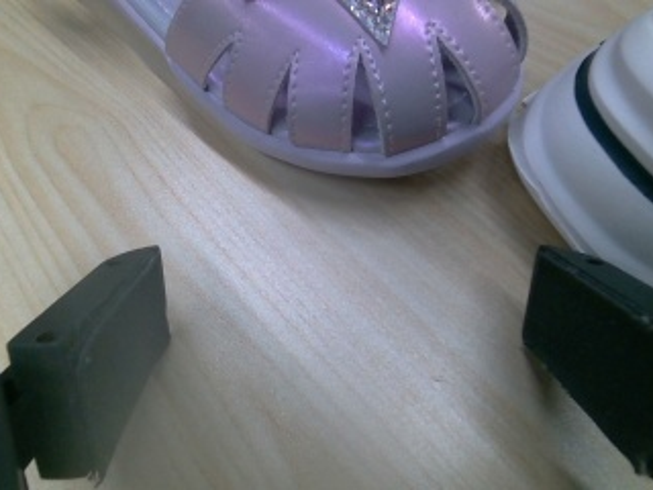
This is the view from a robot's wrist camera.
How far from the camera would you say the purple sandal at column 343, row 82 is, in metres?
About 0.098 m.

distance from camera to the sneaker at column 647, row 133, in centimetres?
It's roughly 8.4 cm from the lens.

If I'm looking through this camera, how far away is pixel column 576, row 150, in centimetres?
It's 9.6 cm away.

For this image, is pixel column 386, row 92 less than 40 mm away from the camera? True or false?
false

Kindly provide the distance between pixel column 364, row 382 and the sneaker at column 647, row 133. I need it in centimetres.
Somewhere around 7.3 cm.

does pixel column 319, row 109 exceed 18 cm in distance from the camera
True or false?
false

